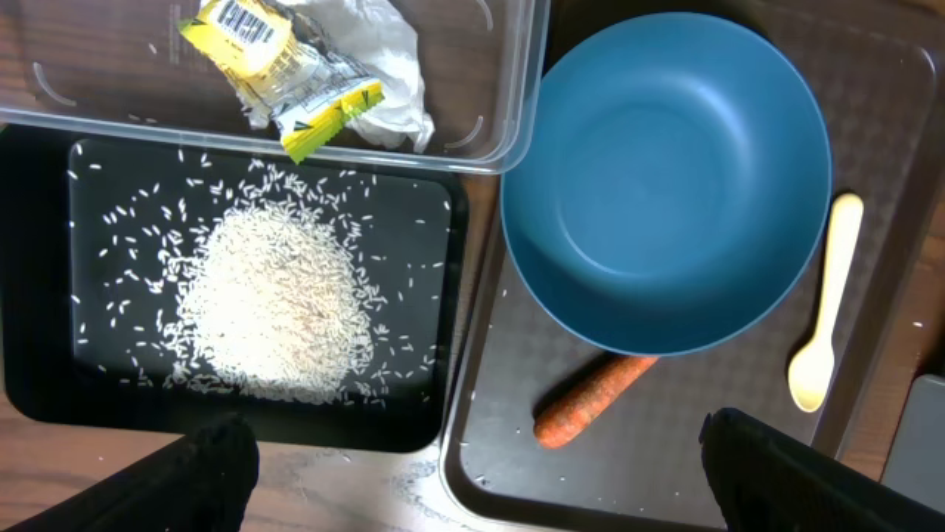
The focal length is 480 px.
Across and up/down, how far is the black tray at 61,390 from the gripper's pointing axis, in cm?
It's 27.9 cm left and 14.4 cm down.

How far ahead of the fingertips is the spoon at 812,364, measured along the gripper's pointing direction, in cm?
The spoon at 812,364 is 21.7 cm ahead.

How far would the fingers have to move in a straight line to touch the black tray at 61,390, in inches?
Estimated at 14.2 in.

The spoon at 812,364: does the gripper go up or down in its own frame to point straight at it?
Shift down.

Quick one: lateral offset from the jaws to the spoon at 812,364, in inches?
Best guess: 9.9 in right.

